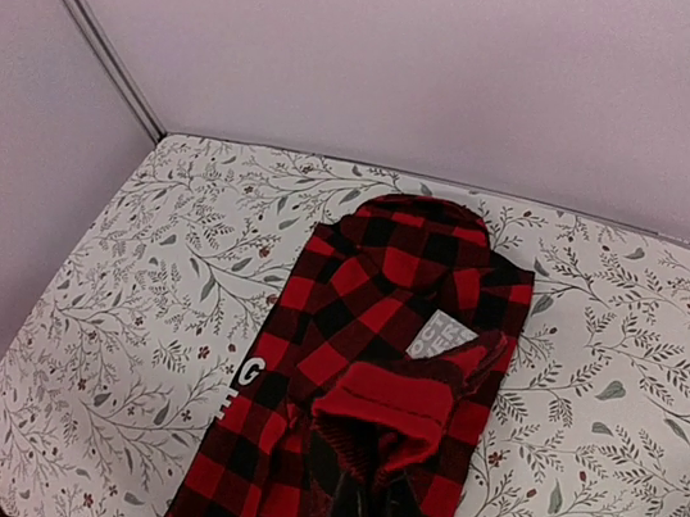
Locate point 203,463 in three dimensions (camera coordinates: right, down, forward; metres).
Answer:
(-0.148, 0.211, 0.402)

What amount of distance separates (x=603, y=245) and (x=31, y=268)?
895 millimetres

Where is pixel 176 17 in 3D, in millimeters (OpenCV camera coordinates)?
(-249, -347, 537)

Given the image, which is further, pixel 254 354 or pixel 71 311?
pixel 71 311

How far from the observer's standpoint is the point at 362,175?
0.59 m

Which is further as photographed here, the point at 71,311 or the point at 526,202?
the point at 71,311

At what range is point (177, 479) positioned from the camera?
1.357 ft

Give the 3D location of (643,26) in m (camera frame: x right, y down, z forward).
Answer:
(0.248, -0.196, 0.271)

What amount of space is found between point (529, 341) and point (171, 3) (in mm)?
630

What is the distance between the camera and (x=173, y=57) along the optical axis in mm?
617

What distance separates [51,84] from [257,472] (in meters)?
0.70

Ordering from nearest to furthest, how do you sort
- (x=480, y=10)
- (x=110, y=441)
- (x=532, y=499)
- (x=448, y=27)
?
(x=532, y=499) → (x=480, y=10) → (x=448, y=27) → (x=110, y=441)

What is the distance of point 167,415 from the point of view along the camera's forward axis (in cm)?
46.2

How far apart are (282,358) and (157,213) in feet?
1.23

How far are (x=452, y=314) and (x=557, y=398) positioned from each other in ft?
0.44

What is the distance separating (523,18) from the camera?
0.33 metres

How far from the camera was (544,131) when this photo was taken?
0.42 meters

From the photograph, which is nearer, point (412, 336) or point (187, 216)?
point (412, 336)

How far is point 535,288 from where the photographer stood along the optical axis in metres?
0.43

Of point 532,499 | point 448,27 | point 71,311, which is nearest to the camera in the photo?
point 532,499

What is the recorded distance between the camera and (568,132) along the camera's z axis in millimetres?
408

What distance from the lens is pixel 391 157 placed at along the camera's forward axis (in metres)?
0.58

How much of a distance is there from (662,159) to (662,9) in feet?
0.55
